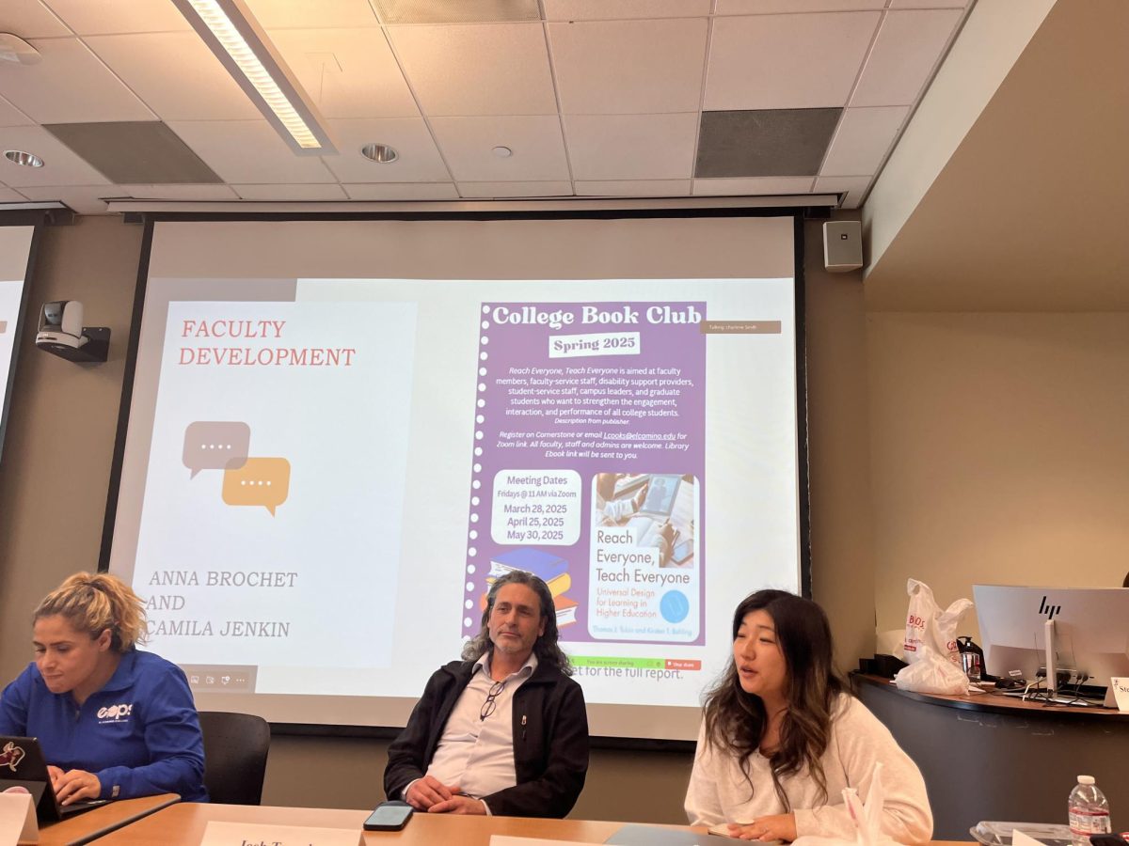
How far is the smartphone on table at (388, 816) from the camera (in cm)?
153.4
